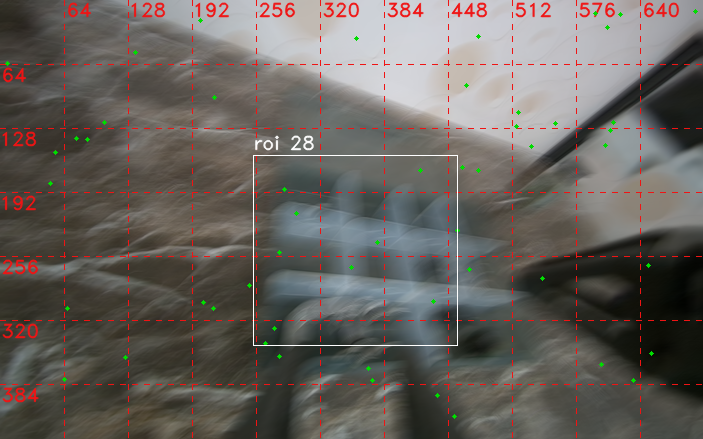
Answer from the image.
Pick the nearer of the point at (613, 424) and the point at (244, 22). point at (613, 424)
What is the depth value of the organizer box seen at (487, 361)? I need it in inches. 9
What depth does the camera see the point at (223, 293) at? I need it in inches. 9
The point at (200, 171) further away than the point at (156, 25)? No.
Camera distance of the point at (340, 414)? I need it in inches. 8
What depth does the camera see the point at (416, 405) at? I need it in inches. 3
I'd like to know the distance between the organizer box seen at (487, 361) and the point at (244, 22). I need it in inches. 23
